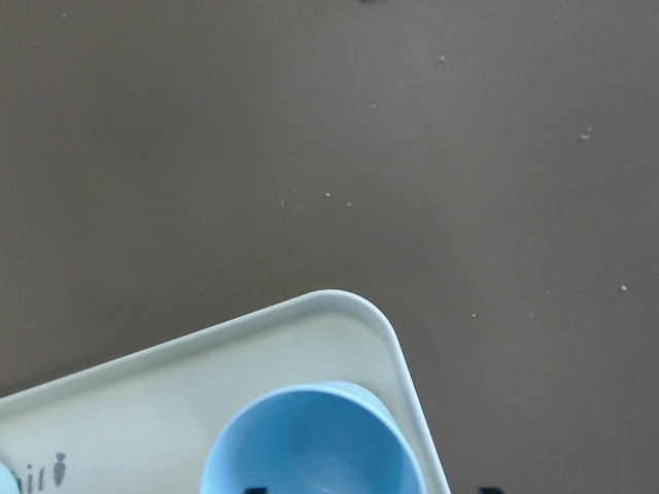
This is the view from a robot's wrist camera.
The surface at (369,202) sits 25 cm from the camera.
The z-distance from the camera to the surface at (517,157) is 25 cm.
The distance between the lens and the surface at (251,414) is 24 cm.
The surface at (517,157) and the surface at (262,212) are 14 cm apart.
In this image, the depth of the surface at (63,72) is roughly 29 cm.
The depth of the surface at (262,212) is 26 cm.
